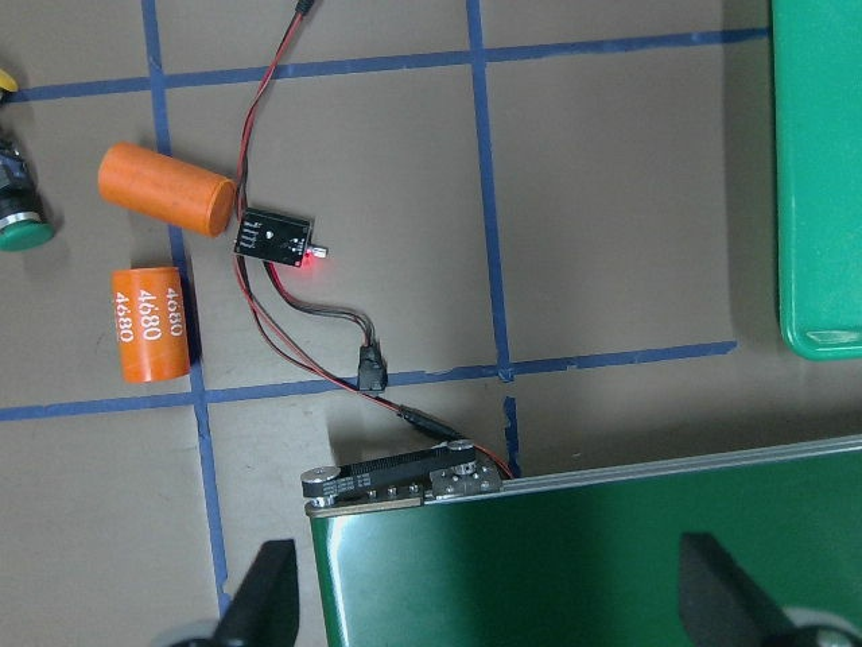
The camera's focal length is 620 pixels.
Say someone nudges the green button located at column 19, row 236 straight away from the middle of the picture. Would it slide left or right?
left

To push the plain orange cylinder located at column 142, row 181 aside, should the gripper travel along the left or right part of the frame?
left

